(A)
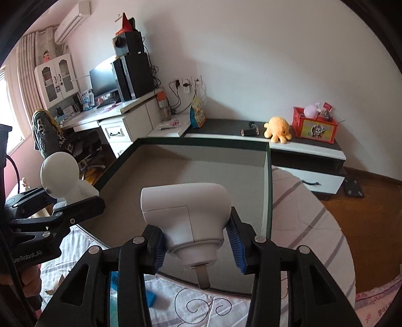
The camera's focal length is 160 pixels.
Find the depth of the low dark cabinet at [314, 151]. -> 766 millimeters
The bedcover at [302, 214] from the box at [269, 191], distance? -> 77 millimeters
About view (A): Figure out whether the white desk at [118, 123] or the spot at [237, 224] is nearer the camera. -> The spot at [237, 224]
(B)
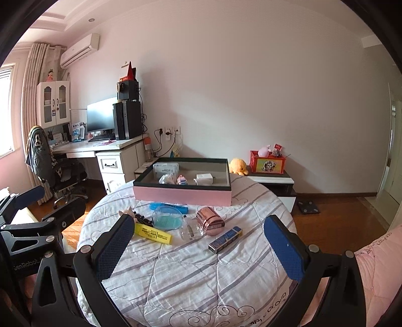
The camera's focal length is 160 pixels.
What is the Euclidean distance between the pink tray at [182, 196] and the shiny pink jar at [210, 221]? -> 137 millimeters
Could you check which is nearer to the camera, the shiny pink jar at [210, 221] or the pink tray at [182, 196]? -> The shiny pink jar
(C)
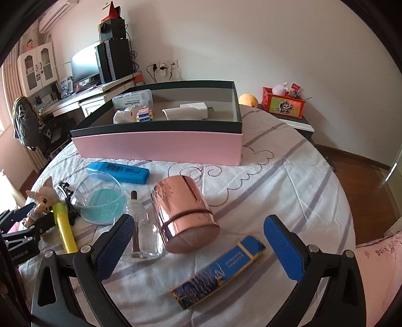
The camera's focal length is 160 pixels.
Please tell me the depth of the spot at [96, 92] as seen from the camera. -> 808 millimeters
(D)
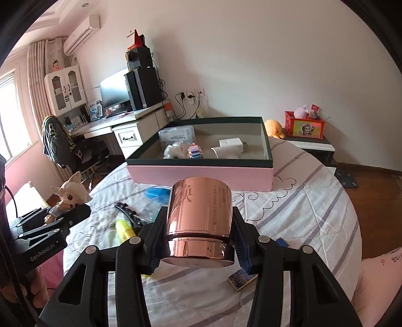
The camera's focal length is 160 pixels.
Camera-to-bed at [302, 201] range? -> 199 millimeters
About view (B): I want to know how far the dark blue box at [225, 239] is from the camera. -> 277 millimeters
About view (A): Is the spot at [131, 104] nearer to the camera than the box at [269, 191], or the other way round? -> The box at [269, 191]
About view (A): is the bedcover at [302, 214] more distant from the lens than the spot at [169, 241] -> Yes
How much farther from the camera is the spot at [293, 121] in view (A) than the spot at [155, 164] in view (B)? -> 469 millimeters
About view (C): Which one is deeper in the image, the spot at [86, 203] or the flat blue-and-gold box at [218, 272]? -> The spot at [86, 203]
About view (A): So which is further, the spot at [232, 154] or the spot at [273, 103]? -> The spot at [273, 103]
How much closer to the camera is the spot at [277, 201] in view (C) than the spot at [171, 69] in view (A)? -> 933 millimeters
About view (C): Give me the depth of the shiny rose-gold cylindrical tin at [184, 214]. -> 103 millimeters
